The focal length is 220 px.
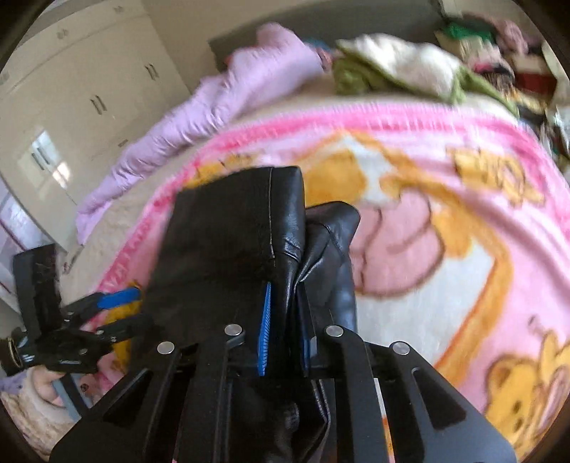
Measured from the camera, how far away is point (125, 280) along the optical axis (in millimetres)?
367

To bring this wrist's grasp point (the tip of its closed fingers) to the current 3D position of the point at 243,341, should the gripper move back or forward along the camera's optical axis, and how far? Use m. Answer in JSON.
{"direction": "back", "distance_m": 0.055}

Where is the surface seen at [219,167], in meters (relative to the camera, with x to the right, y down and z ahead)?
(-0.158, -0.167, 0.514)

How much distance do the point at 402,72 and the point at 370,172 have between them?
52.8 cm

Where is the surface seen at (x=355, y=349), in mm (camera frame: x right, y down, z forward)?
(25, 40, 66)

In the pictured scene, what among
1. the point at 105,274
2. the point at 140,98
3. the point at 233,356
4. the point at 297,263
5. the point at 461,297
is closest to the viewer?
the point at 233,356

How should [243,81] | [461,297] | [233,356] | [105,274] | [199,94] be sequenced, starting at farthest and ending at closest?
[199,94] → [243,81] → [105,274] → [461,297] → [233,356]

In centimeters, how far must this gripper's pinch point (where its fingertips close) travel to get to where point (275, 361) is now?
4.1

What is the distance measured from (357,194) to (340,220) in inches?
6.26

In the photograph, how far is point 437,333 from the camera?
0.155m

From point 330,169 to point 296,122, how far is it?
0.269 m

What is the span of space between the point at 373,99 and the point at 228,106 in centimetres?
53.3

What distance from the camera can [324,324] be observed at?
83 millimetres

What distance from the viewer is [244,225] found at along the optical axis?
0.167 metres

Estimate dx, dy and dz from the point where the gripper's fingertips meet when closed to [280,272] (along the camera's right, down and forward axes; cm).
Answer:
(-0.3, -1.3, 0.4)

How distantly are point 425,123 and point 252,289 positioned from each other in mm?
508

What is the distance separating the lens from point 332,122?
1.588 ft

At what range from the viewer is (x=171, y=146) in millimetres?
757

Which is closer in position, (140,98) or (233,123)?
(233,123)

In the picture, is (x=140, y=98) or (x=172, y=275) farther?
(x=140, y=98)

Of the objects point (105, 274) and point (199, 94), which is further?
point (199, 94)

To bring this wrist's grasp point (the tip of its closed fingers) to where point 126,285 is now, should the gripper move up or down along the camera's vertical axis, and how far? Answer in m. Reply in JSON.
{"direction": "down", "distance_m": 0.070}

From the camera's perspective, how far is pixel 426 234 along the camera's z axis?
226 mm

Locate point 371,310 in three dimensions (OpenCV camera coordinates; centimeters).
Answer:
(8.9, 7.7, 19.9)

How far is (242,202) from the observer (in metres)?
0.183

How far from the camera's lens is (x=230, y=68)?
0.726 metres

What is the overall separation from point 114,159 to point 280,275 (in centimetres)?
236.6
